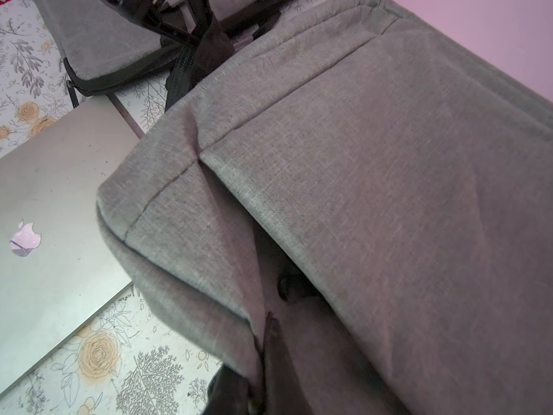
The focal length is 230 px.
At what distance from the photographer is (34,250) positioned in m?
0.22

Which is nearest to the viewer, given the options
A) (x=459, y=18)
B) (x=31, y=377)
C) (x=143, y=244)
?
(x=143, y=244)

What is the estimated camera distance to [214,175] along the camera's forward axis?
0.10m

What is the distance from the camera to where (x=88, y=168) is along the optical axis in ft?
0.83

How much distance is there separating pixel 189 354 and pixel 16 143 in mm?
326

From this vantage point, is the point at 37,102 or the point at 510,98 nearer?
the point at 510,98

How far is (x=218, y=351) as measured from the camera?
7.1 cm

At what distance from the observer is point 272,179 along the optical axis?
113 millimetres

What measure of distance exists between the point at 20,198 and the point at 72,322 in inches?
5.84

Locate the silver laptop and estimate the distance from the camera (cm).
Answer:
(17, 251), 22.1 cm

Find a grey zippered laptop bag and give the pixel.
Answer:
(394, 161)

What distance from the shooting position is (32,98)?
0.28 m

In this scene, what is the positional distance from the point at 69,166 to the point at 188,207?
0.871 ft

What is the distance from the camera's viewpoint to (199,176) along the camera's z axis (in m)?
0.10

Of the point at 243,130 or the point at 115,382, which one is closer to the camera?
the point at 243,130

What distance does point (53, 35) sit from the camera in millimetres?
297

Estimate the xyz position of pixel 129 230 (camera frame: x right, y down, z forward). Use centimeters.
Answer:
(-5.6, 0.8, 8.3)

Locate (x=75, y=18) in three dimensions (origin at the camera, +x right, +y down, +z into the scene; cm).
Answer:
(-27.4, -24.0, 28.8)
